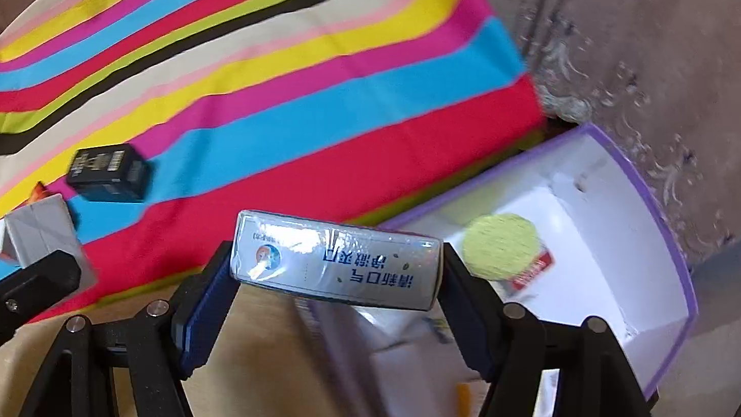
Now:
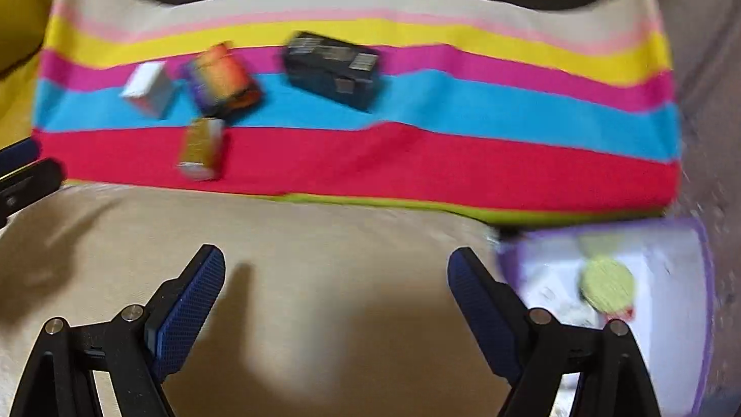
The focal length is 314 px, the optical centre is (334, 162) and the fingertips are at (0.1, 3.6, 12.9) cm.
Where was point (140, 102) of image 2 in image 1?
[2, 256]
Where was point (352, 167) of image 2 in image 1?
[134, 258]
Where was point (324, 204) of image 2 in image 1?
[121, 300]
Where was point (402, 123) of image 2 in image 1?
[164, 201]
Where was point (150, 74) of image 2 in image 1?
[0, 230]
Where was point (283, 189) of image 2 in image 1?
[98, 295]
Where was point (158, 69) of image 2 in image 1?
[3, 224]
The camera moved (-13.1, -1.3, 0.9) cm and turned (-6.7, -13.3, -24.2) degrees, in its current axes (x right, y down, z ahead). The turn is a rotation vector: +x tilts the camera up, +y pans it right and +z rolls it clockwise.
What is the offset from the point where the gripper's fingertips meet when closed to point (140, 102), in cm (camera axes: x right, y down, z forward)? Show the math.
Same point in image 1: (2, 256)
Lens distortion: too large to triangulate
Depth ≈ 25.2 cm
Right of the camera ≈ -18.3 cm
Down from the camera ≈ -5.7 cm
Offset = (right, down, depth) - fingertips = (-18.3, -5.7, 25.2) - (0.1, 3.6, 12.9) = (-18.4, -9.3, 12.3) cm
Would the fingertips close on that exact spot? no
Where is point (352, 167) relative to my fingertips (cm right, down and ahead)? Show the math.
Same point in image 1: (134, 258)
Lens distortion: too large to triangulate
Depth ≈ 22.7 cm
Right of the camera = (x - centre x) * depth / focal length = (352 - 334) * 22.7 / 314 = 1.3 cm
Down from the camera = (y - centre y) * depth / focal length = (167 - 162) * 22.7 / 314 = 0.4 cm
Offset = (right, down, depth) - fingertips = (1.3, 0.4, 22.7) - (0.1, 3.6, 12.9) = (1.2, -3.2, 9.8) cm
Would the fingertips close on that exact spot? no
